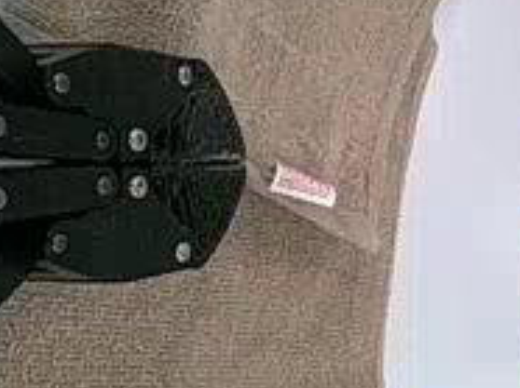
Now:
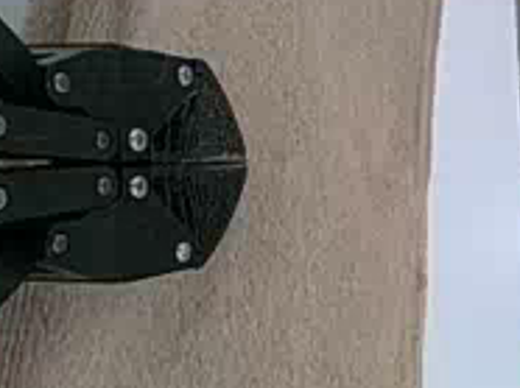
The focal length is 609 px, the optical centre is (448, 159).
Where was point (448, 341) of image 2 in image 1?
out of view
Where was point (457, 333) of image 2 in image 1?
out of view
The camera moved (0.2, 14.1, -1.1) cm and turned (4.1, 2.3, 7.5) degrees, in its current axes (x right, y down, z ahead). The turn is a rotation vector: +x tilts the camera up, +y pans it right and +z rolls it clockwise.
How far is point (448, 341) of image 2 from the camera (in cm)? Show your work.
Match in image 1: out of view, so can't triangulate
Estimated depth ≈ 31.4 cm
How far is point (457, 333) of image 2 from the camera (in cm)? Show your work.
Match in image 1: out of view, so can't triangulate
Estimated depth ≈ 32.2 cm
